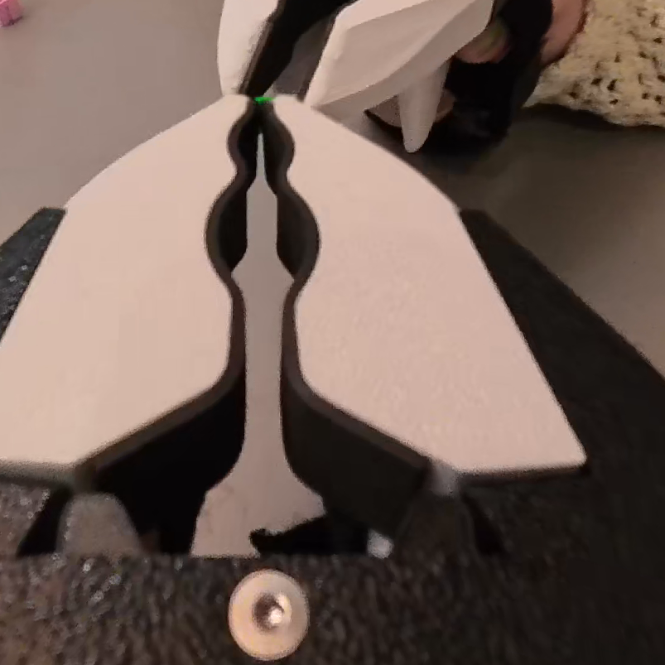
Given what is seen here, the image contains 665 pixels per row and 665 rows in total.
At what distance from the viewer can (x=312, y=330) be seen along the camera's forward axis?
8.0 centimetres

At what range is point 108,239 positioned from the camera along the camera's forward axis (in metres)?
0.087

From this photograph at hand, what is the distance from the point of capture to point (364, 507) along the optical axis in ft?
0.265

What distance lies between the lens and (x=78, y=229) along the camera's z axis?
0.088 m

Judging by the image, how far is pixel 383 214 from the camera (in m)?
0.095

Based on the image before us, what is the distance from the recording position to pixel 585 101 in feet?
0.847

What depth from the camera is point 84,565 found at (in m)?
0.057
